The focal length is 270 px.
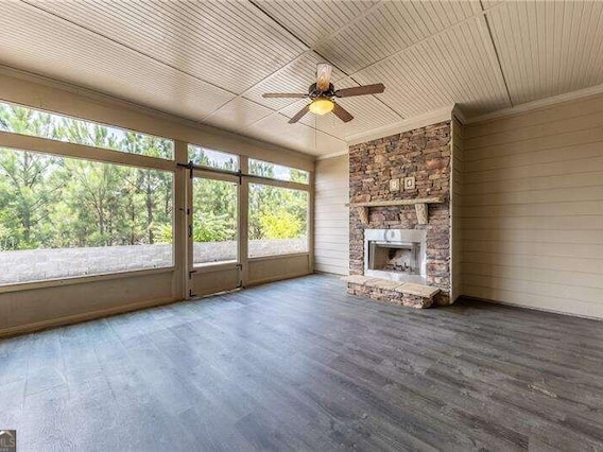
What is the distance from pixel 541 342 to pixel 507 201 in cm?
228

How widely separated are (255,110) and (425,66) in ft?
8.04

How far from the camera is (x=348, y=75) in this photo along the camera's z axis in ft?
11.0

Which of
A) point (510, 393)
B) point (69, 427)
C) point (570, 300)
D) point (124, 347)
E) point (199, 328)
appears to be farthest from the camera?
point (570, 300)

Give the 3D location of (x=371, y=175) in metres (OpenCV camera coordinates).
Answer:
(1.35, -0.99, 5.33)

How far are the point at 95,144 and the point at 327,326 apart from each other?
4068mm

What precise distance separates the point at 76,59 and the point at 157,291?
3256mm

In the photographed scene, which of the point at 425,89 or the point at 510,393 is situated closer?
the point at 510,393

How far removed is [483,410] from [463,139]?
14.3ft

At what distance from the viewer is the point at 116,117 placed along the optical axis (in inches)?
150

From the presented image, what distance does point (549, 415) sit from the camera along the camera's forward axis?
6.33 feet

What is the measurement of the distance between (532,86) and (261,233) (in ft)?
16.4

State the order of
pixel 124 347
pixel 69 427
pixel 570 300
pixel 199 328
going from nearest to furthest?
pixel 69 427 < pixel 124 347 < pixel 199 328 < pixel 570 300

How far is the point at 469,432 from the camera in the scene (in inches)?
68.8

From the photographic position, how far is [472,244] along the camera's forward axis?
4794 mm

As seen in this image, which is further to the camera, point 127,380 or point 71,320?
point 71,320

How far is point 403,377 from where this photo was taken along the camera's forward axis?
234cm

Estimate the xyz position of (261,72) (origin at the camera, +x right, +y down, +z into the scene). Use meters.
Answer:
(-0.49, -1.87, 3.25)

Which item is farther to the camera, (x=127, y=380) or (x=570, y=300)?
(x=570, y=300)

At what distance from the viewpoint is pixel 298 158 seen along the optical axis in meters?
6.68

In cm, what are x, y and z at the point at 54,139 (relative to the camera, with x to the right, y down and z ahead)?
(-321, -112, 334)

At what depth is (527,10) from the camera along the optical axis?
95.0 inches

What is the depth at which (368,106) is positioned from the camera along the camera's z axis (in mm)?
4224
